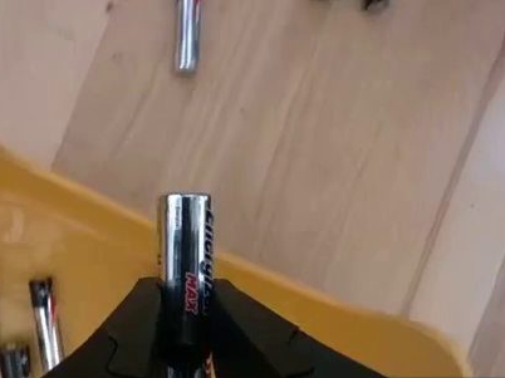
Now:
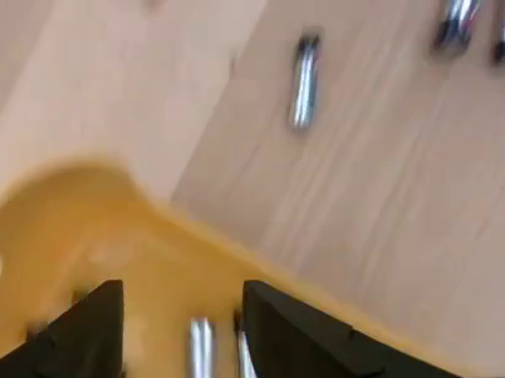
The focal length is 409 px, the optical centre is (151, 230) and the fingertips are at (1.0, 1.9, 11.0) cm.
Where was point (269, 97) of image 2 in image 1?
[153, 41]
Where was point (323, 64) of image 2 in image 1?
[205, 4]
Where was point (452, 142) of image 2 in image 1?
[334, 84]
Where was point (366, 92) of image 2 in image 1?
[250, 33]
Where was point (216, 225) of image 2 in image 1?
[106, 184]
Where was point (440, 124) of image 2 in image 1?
[322, 66]
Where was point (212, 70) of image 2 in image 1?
[89, 14]
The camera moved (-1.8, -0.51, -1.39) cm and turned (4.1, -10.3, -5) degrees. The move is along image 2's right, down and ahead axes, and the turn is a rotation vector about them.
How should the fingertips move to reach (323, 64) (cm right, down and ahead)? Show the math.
Match in image 1: (205, 4)
Lens distortion: small, but there's too little parallax to triangulate reliably
Depth ≈ 20.4 cm
Right of the camera ≈ 8.7 cm
Down from the camera ≈ -8.4 cm
Offset = (right, down, depth) − fingertips = (8.7, -8.4, 20.4) − (1.0, 1.9, 11.0) = (7.7, -10.3, 9.4) cm
Between the fingers? no
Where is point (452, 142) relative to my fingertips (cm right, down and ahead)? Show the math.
Match in image 1: (334, 84)
Lens distortion: small
Corrected for the turn = (334, 84) rotated by (-4.1, 10.3, 5) degrees = (438, 124)
Shift in y = 124 − 142 = -18 px
Pixels from centre = 124 − 230 = -106 px
Depth = (focal length × move down − pixels from centre × move ahead) ÷ shift = (409 × (-0.51) − (-106) × (-1.39)) ÷ (-18) = (-208.59 − 147.34) ÷ (-18) = -355.93 ÷ (-18) = 19.8 cm
Right of the camera ≈ 14.8 cm
Down from the camera ≈ -4.3 cm
Offset = (right, down, depth) − fingertips = (14.8, -4.3, 19.8) − (1.0, 1.9, 11.0) = (13.8, -6.2, 8.8) cm
Between the fingers? no
